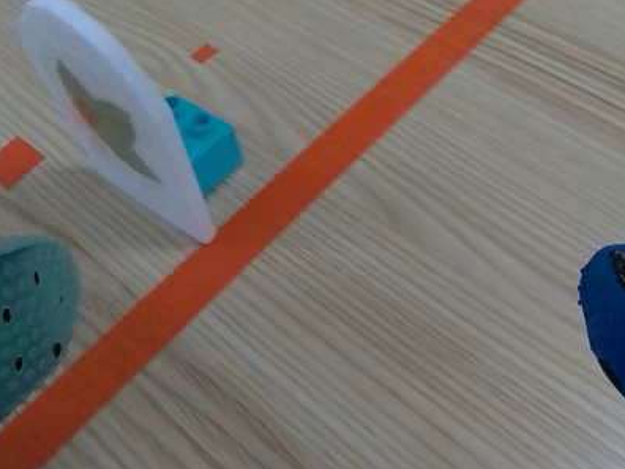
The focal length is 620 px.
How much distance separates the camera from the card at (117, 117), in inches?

7.6 inches from the camera.

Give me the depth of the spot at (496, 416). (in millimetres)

Around 179 millimetres.

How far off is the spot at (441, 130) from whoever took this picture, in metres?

Estimated at 0.238 metres.

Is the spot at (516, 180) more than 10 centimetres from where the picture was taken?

Yes

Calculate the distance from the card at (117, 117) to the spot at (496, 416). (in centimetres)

Estimated: 14.4 centimetres.

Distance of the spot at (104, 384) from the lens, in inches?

8.1 inches or so.

